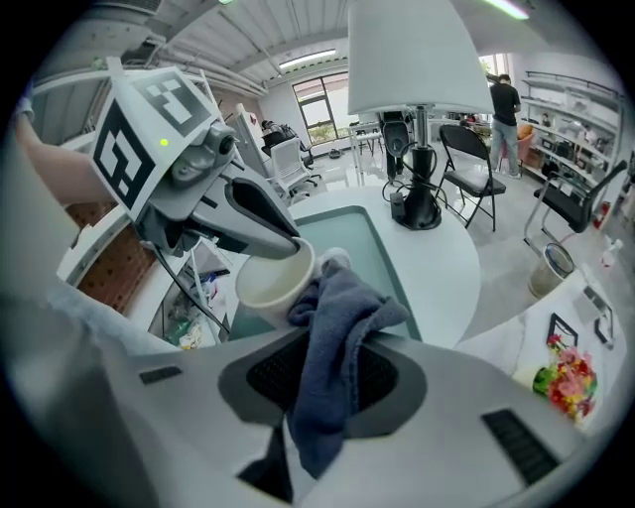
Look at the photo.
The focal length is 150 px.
Find a blue-grey cloth and give the pixel.
Answer:
x=337, y=326
